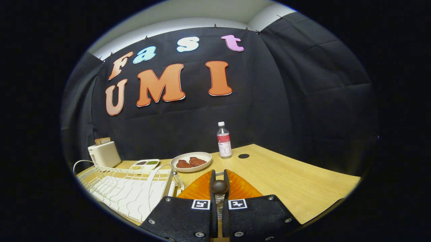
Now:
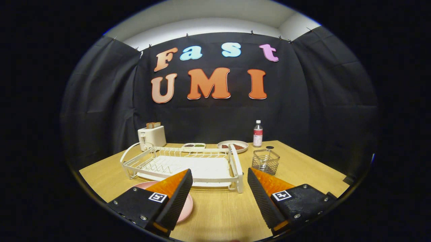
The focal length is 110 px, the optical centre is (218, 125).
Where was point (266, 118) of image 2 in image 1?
[235, 118]
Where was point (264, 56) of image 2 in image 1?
[226, 46]
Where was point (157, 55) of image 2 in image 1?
[114, 62]
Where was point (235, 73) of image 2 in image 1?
[190, 68]
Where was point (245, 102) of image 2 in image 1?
[206, 101]
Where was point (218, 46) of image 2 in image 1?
[174, 43]
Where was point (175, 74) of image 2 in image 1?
[125, 80]
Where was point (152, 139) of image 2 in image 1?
[100, 158]
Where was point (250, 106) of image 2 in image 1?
[212, 106]
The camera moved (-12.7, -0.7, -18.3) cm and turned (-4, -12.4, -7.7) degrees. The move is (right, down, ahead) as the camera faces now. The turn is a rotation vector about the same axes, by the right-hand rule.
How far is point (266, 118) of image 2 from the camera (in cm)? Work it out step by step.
Match in image 1: (235, 118)
Lens distortion: small
Corrected for the turn = (235, 118) rotated by (4, 12.4, 7.7) degrees = (262, 114)
Parallax in x = 262 - 266 = -4 px, too small to triangulate
Depth by eye ~ 83.5 cm
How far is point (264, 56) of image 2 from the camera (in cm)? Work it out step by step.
Match in image 1: (226, 46)
Lens distortion: too large to triangulate
Depth by eye ~ 75.8 cm
